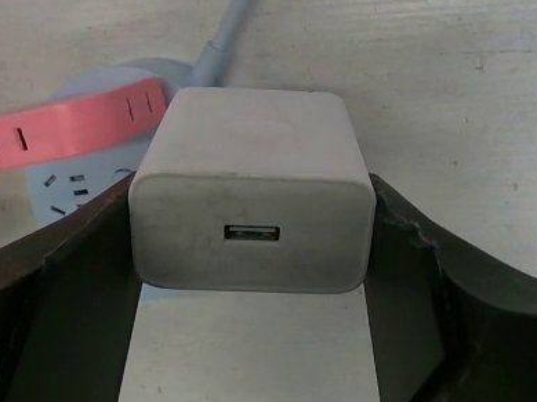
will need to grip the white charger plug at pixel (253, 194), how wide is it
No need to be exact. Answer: Around 0.05 m.
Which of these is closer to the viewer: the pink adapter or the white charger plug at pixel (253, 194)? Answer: The white charger plug.
